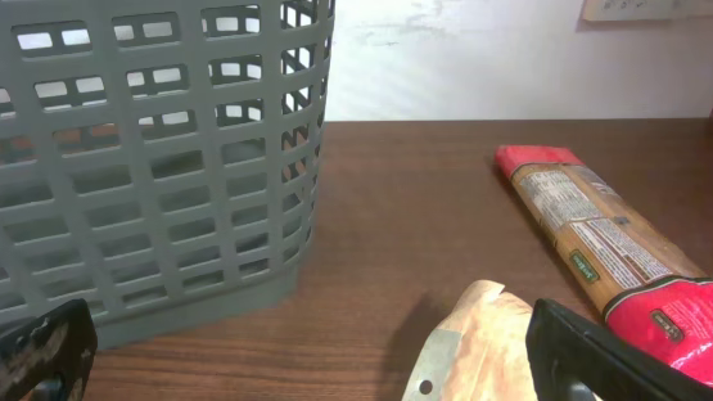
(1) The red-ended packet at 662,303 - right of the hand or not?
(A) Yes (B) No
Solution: A
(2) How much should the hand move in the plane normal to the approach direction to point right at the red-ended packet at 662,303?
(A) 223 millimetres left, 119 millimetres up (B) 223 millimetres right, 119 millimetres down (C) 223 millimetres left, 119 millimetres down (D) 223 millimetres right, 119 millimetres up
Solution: B
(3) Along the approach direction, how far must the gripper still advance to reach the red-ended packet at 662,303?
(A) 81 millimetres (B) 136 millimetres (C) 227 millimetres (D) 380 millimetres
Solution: B
